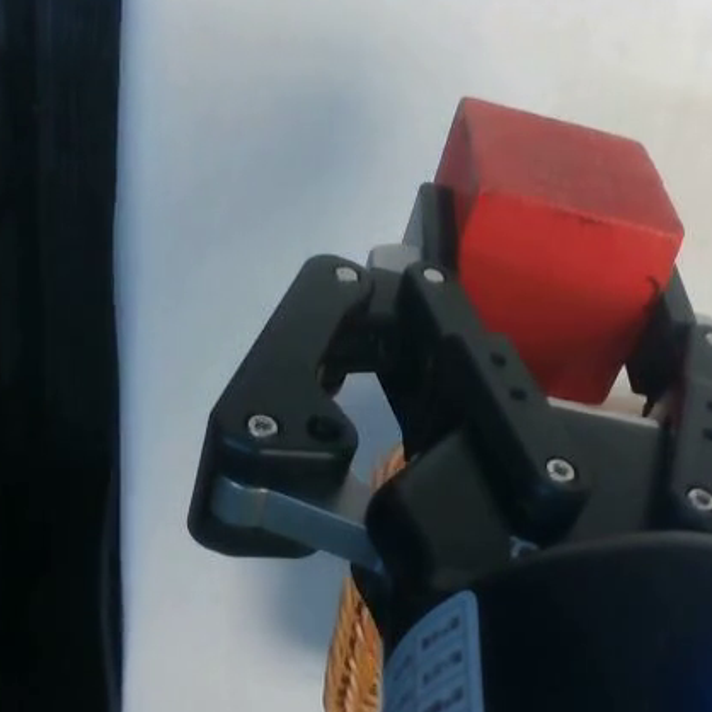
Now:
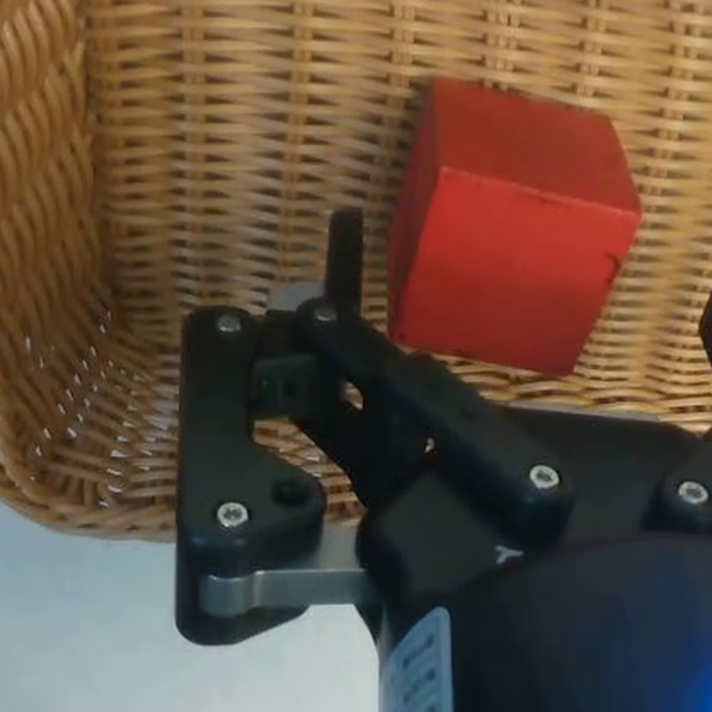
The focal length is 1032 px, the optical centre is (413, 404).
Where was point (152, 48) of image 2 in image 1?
hidden
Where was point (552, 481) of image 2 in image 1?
moved
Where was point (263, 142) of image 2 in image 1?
hidden
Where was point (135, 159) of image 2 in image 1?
hidden
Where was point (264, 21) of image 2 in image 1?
hidden
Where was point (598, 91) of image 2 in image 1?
hidden
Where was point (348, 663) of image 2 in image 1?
out of view
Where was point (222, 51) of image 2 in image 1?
hidden
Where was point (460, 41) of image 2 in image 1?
hidden
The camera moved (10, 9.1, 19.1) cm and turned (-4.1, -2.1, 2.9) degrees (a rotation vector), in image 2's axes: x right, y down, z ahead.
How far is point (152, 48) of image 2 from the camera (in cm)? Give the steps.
Match in image 1: hidden, so can't triangulate
Depth ~ 25.7 cm
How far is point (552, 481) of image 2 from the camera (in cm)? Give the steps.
Match in image 1: it moved, so can't triangulate
Depth ~ 13.7 cm
